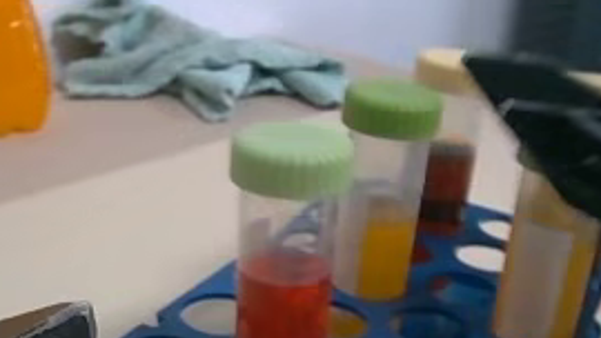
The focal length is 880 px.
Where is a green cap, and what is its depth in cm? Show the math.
Location: (290, 163)
Edges: (232, 161), (352, 161)
Span in the image = 352 − 232 = 120 px
Actual span ≈ 3.2 cm
Distance = focal length × actual span ÷ span in the image = 880 × 3.2 ÷ 120 = 23.5 cm
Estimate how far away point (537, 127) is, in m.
0.262
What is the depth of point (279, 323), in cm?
24.8
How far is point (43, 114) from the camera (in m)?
0.601
